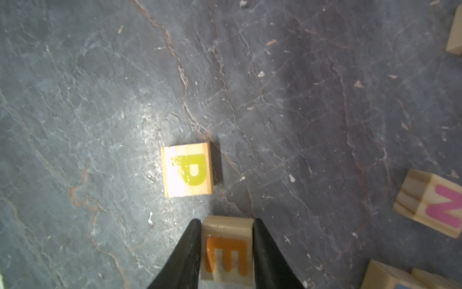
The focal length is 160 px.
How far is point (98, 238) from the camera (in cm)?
11.6
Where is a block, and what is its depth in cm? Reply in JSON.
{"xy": [186, 160], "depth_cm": 10.0}
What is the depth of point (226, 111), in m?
0.114
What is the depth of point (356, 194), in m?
0.114
